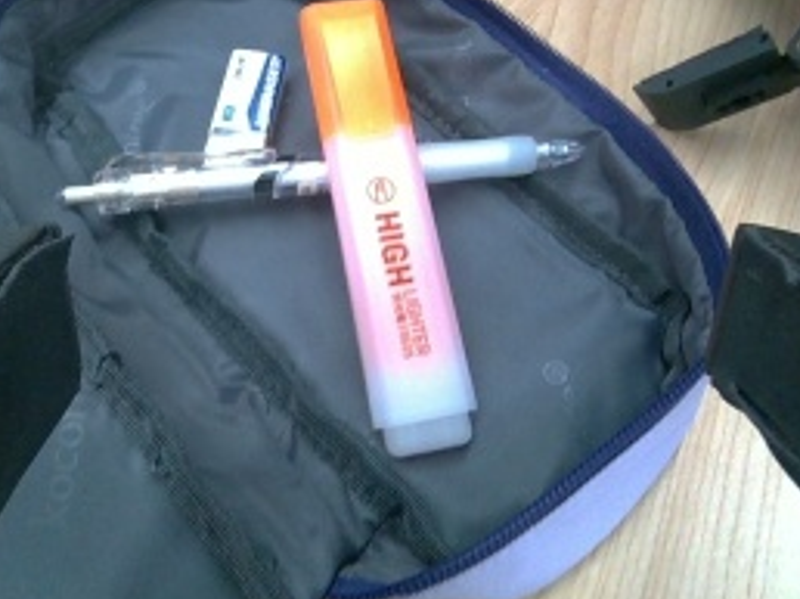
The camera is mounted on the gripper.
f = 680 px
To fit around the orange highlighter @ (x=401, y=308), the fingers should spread 2.5cm.
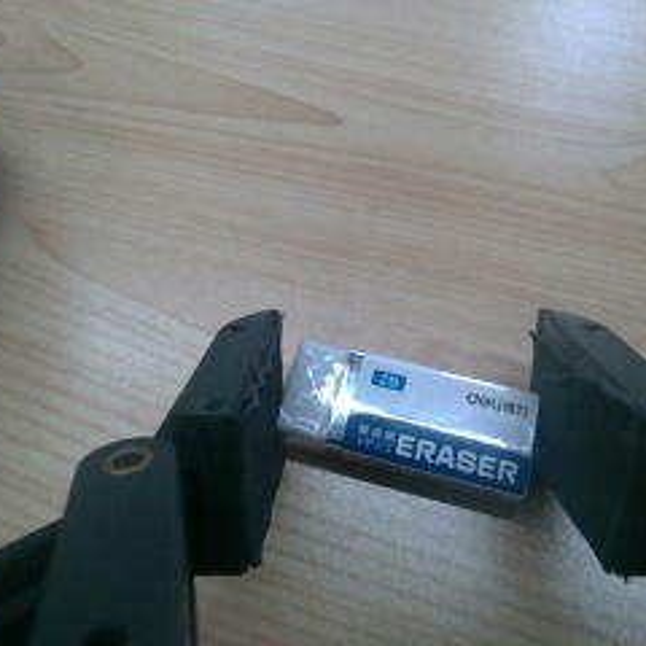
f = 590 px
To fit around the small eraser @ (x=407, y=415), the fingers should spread 1.5cm.
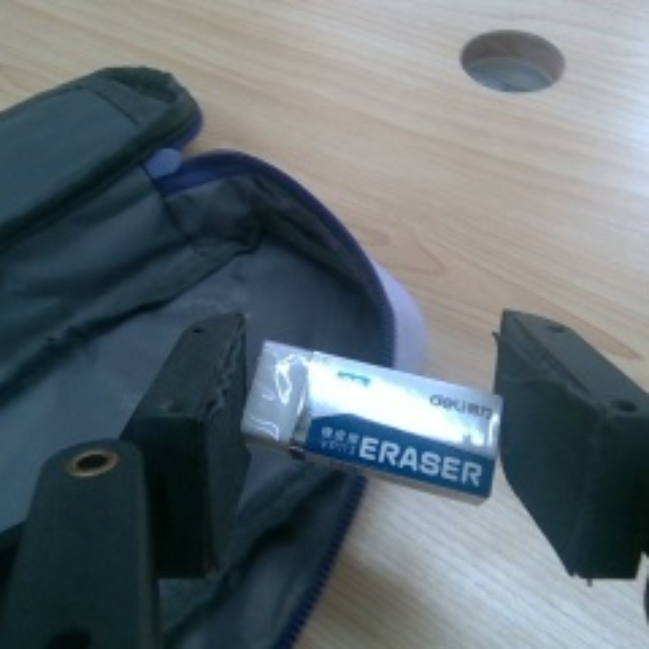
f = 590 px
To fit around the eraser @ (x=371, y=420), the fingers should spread 1.5cm.
